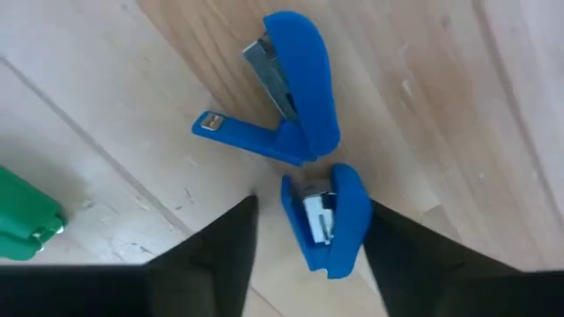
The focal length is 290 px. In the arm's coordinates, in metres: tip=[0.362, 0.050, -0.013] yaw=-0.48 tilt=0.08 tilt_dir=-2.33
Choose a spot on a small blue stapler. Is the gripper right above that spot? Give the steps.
Small blue stapler: at (326, 221)
Spot straight below the gripper: (310, 208)
Error right in the picture ≈ 0.004 m
Error up in the picture ≈ 0.005 m, after correcting for the viewing angle (in raw pixels, the point is below the landing spot)
Picture right, in the arm's axes = (cos(yaw), sin(yaw)) = (cos(-0.48), sin(-0.48)) = (0.887, -0.462)
Picture up, in the arm's axes = (-sin(yaw), cos(yaw)) = (0.462, 0.887)
Move = error right · picture right + error up · picture up = 0.004 · (0.887, -0.462) + 0.005 · (0.462, 0.887) = (0.006, 0.003) m
Goal = tip + move = (0.362, 0.050) + (0.006, 0.003) = (0.368, 0.053) m
Length of the move = √(0.006² + 0.003²) = 0.007 m
Lined up (within 0.02 m)? 0.007 < 0.02, so yes
